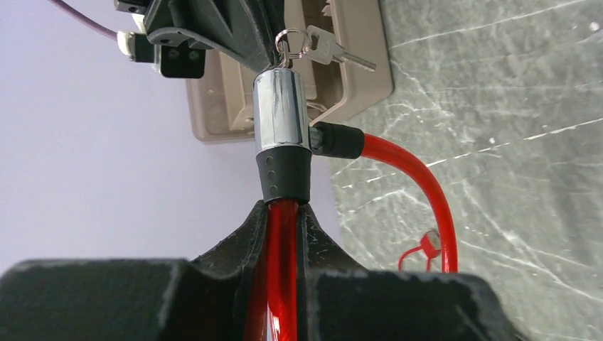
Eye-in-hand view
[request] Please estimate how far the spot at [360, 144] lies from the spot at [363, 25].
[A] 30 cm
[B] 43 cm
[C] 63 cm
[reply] B
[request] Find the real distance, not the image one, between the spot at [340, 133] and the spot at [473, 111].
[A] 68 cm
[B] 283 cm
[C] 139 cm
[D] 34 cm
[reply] D
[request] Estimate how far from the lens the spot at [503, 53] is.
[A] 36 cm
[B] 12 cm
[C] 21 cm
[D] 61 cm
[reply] A
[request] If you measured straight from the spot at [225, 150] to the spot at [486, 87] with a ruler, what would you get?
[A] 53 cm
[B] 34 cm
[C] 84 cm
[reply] A
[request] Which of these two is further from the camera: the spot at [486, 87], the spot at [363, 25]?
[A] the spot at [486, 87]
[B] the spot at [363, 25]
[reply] B
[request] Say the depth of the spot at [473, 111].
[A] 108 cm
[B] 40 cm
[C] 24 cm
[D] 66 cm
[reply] B
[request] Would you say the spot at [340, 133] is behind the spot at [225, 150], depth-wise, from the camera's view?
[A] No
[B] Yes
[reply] A
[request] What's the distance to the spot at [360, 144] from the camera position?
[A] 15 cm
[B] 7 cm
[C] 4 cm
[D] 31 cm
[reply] A
